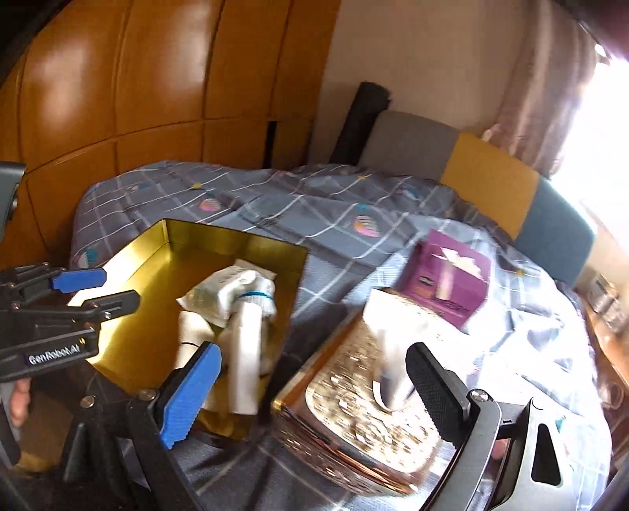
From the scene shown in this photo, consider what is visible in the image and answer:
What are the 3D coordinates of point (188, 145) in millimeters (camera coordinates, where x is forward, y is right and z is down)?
(811, -523, -543)

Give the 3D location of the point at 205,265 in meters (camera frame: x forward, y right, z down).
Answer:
(0.362, -0.172, -0.014)

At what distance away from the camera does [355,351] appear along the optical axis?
166mm

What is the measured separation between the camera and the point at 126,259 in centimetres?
29.8

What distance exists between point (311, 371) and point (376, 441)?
6.7 cm

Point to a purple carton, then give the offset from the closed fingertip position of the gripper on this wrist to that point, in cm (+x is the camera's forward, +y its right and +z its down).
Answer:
(452, 279), offset (10.0, 15.0, -3.1)

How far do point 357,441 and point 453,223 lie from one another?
2.094 ft

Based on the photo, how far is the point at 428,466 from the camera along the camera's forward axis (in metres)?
0.105

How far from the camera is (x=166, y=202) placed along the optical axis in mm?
514

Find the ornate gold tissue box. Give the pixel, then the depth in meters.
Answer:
(354, 413), 0.130 meters

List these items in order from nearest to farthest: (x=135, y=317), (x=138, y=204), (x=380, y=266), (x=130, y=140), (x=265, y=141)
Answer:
1. (x=135, y=317)
2. (x=380, y=266)
3. (x=138, y=204)
4. (x=130, y=140)
5. (x=265, y=141)

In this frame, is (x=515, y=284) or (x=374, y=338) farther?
(x=515, y=284)

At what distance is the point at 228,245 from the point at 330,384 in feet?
0.984

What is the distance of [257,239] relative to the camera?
36.4cm

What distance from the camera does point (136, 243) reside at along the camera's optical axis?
0.312 metres

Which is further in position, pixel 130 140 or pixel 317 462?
pixel 130 140

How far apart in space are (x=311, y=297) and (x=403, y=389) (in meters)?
0.224

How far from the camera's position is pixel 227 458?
0.166m

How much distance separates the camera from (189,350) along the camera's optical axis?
0.196m
